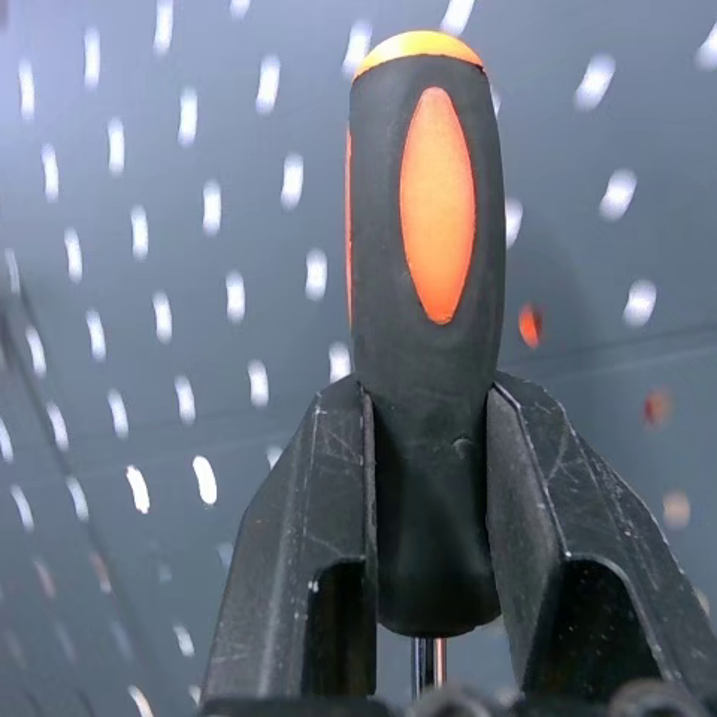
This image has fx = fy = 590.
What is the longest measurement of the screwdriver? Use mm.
86 mm
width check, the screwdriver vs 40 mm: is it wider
No
